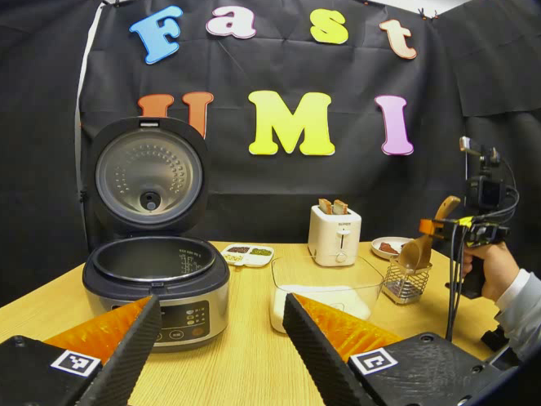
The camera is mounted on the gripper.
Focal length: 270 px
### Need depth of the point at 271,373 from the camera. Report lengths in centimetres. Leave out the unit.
29

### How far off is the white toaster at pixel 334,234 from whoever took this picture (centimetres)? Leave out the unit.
67

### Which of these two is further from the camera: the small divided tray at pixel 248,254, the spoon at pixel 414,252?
small divided tray

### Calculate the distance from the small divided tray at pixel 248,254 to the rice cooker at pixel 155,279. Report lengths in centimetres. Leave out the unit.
49

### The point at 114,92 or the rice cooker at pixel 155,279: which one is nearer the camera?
rice cooker at pixel 155,279

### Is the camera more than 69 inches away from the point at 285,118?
Nope

